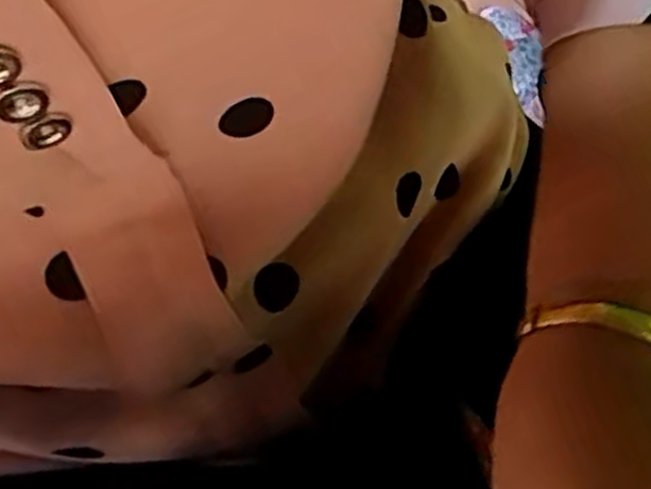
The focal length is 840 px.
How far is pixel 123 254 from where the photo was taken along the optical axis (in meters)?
0.298

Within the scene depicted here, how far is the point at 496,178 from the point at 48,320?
19.3 cm

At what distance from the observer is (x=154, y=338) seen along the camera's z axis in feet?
0.983

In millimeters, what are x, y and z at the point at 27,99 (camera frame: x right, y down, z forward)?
(-71, -37, 226)

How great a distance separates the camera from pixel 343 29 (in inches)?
9.65

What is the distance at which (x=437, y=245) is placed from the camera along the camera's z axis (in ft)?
1.256

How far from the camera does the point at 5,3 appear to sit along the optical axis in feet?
0.663

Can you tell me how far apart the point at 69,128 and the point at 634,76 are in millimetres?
166

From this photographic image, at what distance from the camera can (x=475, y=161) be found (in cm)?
39.0

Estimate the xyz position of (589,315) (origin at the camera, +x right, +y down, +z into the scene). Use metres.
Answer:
(0.077, 0.021, 0.241)

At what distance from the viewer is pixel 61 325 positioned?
12.03 inches

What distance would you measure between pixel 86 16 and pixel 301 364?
0.585 feet

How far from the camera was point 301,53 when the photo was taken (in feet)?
0.819

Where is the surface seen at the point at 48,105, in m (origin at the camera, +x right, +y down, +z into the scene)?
(-0.068, -0.036, 0.231)

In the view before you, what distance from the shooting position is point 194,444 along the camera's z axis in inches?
14.50
